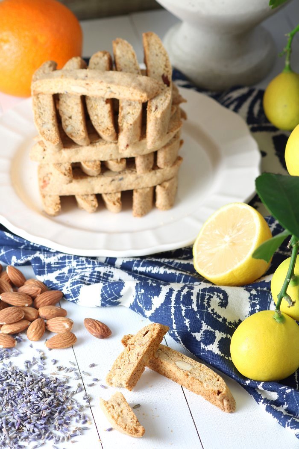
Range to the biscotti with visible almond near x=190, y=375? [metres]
0.564 m
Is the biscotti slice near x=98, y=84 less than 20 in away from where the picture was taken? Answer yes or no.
No
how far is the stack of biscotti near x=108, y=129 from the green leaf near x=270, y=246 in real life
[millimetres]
182 mm
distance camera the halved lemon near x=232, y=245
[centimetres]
61.0 cm
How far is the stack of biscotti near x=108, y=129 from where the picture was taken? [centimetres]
63.0 cm
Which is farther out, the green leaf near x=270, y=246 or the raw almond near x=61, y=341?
The raw almond
